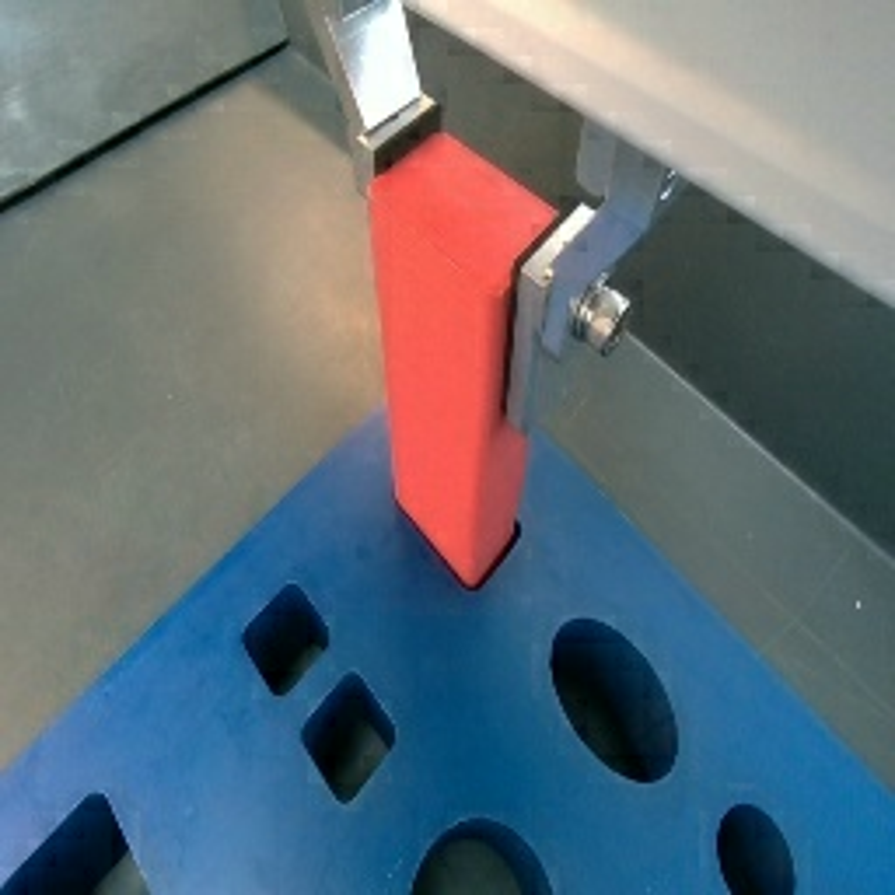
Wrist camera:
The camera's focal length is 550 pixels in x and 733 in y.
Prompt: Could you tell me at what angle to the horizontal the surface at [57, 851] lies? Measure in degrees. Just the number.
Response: 89

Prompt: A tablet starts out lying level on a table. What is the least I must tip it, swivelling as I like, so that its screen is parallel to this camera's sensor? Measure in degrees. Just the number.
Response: 34

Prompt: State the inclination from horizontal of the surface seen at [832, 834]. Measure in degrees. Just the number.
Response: 2

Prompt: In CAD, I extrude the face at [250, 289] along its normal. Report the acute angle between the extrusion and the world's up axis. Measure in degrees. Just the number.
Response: 0

